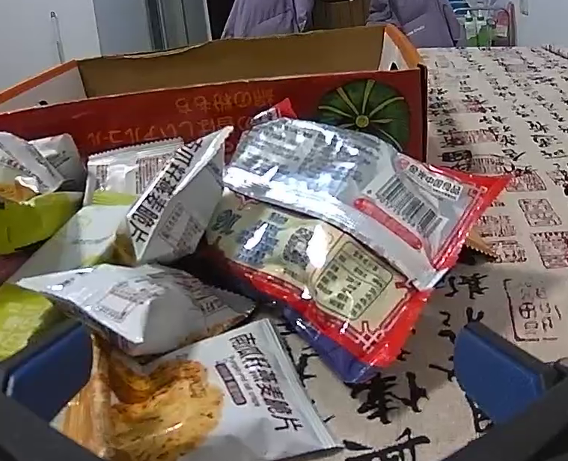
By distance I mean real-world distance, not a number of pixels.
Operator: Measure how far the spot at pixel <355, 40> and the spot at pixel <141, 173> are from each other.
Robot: 11.0 inches
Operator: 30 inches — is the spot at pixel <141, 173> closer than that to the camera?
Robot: Yes
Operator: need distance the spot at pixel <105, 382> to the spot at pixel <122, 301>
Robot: 1.2 inches
